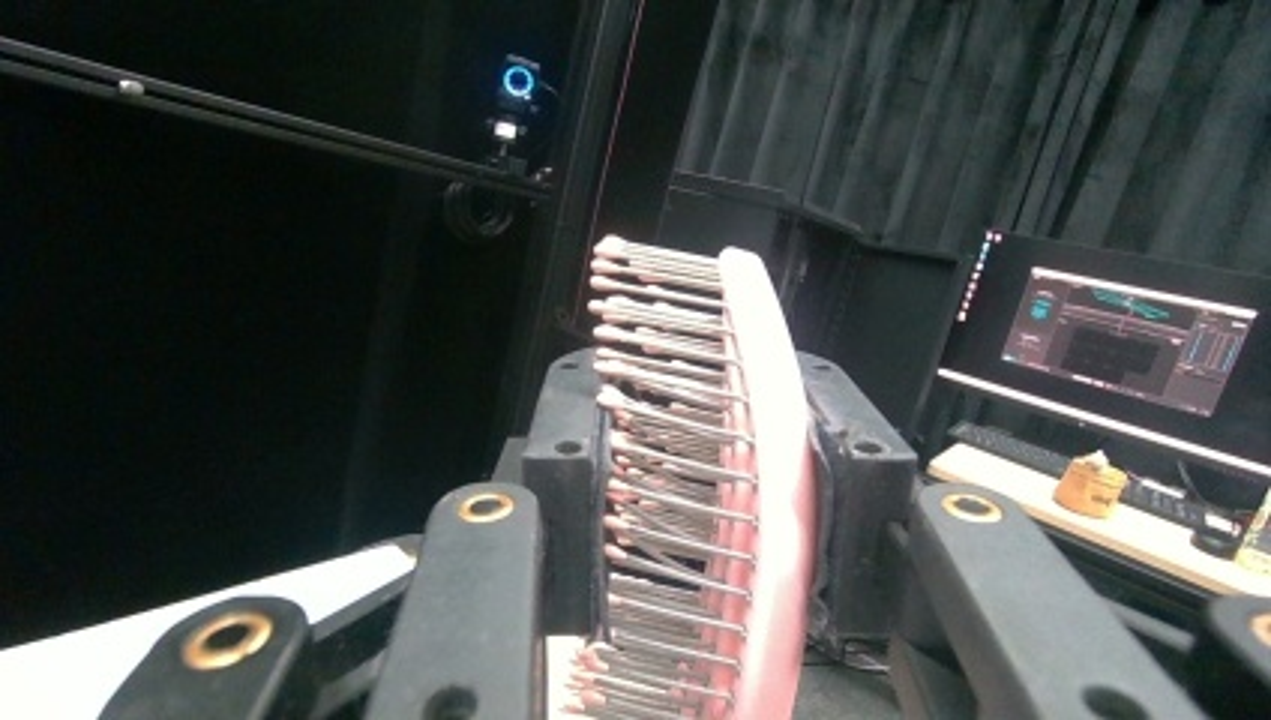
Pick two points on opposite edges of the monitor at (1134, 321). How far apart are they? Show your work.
True size ≈ 34.5 cm
Edge pixels: (1102, 429), (1154, 259)
Size in the image = √((1154 − 1102)² + (429 − 259)²) = 178 px
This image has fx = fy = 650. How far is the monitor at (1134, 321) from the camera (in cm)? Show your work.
Distance from the camera = focal length × true size / size in the image = 650 × 34.5 / 178 = 126.0 cm
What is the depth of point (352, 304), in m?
1.233
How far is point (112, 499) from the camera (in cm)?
104.9
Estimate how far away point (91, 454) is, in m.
1.007
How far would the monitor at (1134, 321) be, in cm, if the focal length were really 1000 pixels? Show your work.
Distance from the camera = focal length × true size / size in the image = 1000 × 34.5 / 178 = 193.8 cm
